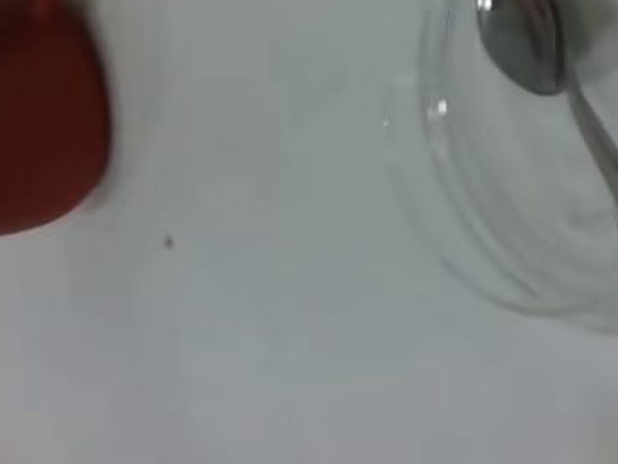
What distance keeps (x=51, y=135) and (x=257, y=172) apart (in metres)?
0.094

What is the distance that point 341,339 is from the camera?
0.294 metres

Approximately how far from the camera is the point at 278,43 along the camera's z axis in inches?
11.29

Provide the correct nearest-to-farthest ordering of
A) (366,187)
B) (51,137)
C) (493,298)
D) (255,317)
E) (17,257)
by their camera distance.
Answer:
(493,298), (366,187), (255,317), (51,137), (17,257)

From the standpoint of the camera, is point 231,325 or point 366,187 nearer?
point 366,187

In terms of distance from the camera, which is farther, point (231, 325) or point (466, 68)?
point (231, 325)

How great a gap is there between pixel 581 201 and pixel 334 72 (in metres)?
0.081

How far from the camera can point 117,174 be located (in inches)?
15.28

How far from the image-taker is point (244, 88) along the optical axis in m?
0.306

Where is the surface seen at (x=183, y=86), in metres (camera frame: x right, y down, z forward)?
(-0.039, -0.045, 0.334)

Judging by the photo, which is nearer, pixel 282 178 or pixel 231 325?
pixel 282 178

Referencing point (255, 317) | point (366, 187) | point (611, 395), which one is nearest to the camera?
point (611, 395)

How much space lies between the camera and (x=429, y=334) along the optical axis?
262mm

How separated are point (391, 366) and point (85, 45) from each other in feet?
0.558

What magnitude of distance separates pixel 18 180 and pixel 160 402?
9.5 cm

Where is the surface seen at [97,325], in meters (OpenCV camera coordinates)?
(-0.083, 0.036, 0.433)

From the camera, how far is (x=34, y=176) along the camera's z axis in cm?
37.2

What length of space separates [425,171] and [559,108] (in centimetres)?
4.5

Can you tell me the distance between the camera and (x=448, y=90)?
236mm

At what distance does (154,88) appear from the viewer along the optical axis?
351mm

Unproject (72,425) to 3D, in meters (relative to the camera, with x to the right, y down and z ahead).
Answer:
(-0.101, 0.083, 0.476)

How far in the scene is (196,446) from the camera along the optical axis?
38.1 centimetres
